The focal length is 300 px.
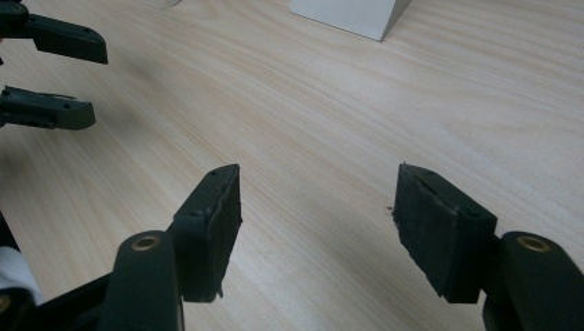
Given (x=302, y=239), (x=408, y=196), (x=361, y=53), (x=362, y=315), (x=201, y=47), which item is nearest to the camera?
(x=408, y=196)

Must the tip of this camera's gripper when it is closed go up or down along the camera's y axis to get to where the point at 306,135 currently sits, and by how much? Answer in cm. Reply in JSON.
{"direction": "up", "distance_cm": 2.5}

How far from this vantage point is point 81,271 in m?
0.20

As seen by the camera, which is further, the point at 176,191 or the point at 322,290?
the point at 176,191

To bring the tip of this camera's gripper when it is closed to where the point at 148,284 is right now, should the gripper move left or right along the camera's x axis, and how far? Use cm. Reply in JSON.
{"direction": "left", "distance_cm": 3.6}

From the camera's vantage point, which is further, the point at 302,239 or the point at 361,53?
the point at 361,53

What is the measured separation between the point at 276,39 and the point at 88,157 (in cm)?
17.6

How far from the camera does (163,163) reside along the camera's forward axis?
214 millimetres

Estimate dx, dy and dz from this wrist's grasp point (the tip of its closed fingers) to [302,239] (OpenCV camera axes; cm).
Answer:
(-0.3, 3.4, 5.3)

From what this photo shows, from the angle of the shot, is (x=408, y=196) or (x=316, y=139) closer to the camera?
(x=408, y=196)

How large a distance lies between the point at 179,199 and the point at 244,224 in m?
0.05

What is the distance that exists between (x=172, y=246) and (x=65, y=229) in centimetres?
20.9

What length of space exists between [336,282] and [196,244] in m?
0.10

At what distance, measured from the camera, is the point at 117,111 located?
24.8cm

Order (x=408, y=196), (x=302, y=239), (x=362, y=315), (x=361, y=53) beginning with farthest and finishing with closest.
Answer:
(x=361, y=53) → (x=302, y=239) → (x=362, y=315) → (x=408, y=196)

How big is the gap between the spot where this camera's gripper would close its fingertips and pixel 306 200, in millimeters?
61

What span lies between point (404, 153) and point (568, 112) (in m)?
0.08

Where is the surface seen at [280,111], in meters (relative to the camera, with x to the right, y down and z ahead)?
(-0.007, -0.036, 0.200)

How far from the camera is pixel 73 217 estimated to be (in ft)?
0.72

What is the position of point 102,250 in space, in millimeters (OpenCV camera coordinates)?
(-129, 58, 203)

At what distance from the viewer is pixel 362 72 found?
191mm

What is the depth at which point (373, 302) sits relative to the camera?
0.14 m

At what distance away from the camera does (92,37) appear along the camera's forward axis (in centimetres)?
19.6

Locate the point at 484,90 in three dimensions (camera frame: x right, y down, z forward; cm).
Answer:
(10.6, -4.1, 16.4)

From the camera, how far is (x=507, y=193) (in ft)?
0.47

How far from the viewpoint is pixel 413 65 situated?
18.2cm

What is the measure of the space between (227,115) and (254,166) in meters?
0.05
